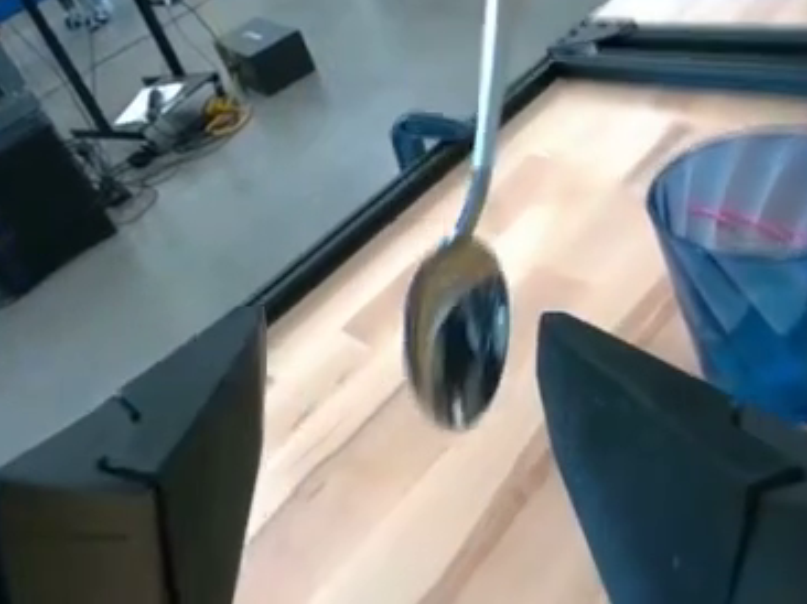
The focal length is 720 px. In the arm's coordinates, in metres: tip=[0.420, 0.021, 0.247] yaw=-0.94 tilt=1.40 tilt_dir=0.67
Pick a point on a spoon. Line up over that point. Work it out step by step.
Spoon: at (464, 309)
Where the gripper would land: below the image
Error right in the image ≈ 0.009 m
Error up in the image ≈ 0.046 m
Image right, in the arm's axes = (cos(yaw), sin(yaw)) = (cos(-0.94), sin(-0.94)) = (0.590, -0.808)
Image up, in the arm's axes = (-sin(yaw), cos(yaw)) = (0.808, 0.590)
Move = error right · image right + error up · image up = 0.009 · (0.590, -0.808) + 0.046 · (0.808, 0.590) = (0.042, 0.020) m
Goal = tip + move = (0.420, 0.021) + (0.042, 0.020) = (0.462, 0.041) m
Length of the move = √(0.042² + 0.020²) = 0.047 m
Lined up before moving (within 0.02 m)? 0.047 ≥ 0.02, so no
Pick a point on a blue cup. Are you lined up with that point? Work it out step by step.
Blue cup: at (772, 263)
Where the gripper would land: below the image
Error right in the image ≈ 0.126 m
Error up in the image ≈ 0.139 m
Image right, in the arm's axes = (cos(yaw), sin(yaw)) = (cos(-0.94), sin(-0.94)) = (0.590, -0.808)
Image up, in the arm's axes = (-sin(yaw), cos(yaw)) = (0.808, 0.590)
Move = error right · image right + error up · image up = 0.126 · (0.590, -0.808) + 0.139 · (0.808, 0.590) = (0.187, -0.020) m
Goal = tip + move = (0.420, 0.021) + (0.187, -0.020) = (0.607, 0.001) m
Length of the move = √(0.187² + (-0.020)²) = 0.188 m
Lined up (within 0.02 m)? 0.188 ≥ 0.02, so no
